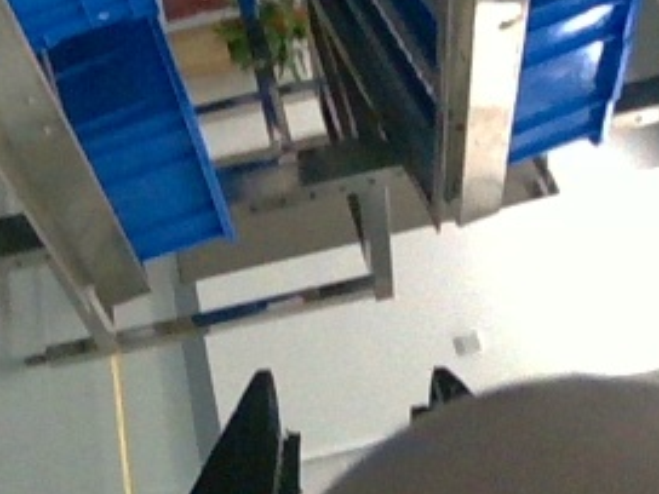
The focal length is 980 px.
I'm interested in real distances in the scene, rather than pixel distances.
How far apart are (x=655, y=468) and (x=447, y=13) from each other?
1021 millimetres

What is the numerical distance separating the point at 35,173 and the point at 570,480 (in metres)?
1.112

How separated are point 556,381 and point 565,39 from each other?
1172 millimetres

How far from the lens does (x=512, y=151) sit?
1.373 m

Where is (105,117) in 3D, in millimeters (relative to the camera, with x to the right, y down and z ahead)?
(-279, -162, 1184)

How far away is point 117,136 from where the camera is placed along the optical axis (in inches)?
46.83

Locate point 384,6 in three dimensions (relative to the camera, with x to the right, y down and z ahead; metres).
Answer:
(0.080, -0.362, 1.442)

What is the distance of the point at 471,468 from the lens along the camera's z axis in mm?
81

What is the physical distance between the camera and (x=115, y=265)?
1.342 metres

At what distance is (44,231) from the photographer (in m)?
1.250

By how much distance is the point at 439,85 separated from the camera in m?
1.187

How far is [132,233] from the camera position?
1.370 m

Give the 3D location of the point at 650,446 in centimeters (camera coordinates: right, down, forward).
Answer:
(2.5, 1.6, 8.0)

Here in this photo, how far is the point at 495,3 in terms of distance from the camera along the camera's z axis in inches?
41.98

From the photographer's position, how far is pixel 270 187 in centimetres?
157.3
